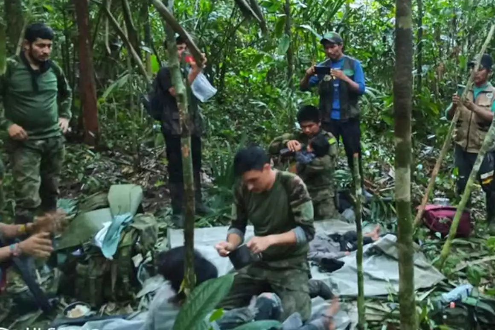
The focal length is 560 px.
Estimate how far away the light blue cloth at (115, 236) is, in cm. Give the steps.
Edges: (127, 212), (105, 257)
Physical span ≈ 32.8 cm
Span in pixels = √((127 − 105)² + (257 − 212)²) = 50 px
Distance from the camera = focal length × physical span ÷ span in pixels = 560 × 32.8 ÷ 50 = 367.4 cm
